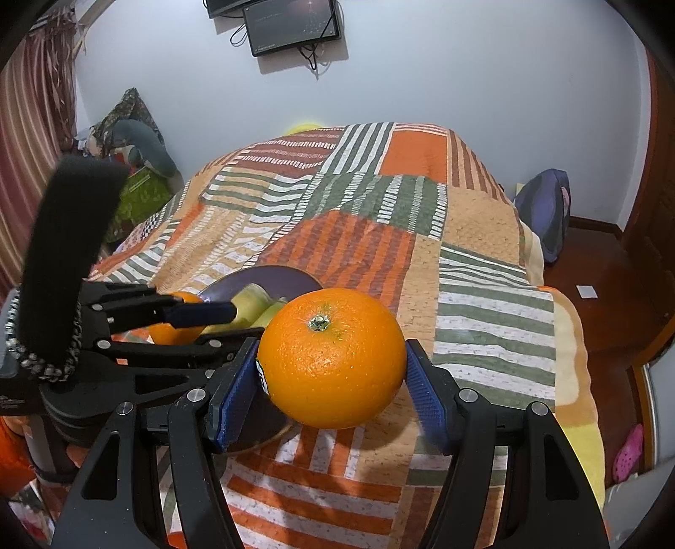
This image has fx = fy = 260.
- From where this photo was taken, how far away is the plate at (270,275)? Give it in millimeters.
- The depth of the plate at (270,275) is 261 millimeters.
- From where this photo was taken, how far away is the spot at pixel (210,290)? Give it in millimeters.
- The depth of the spot at pixel (210,290) is 269 millimeters.
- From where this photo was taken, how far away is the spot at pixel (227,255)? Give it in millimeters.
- The depth of the spot at pixel (227,255) is 325 millimeters.
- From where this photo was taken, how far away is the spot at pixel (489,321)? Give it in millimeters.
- The depth of the spot at pixel (489,321) is 192 millimeters.
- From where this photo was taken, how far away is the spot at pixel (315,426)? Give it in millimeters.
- The depth of the spot at pixel (315,426) is 92 millimeters.
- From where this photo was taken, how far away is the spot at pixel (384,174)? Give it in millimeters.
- The depth of the spot at pixel (384,174) is 390 millimeters.
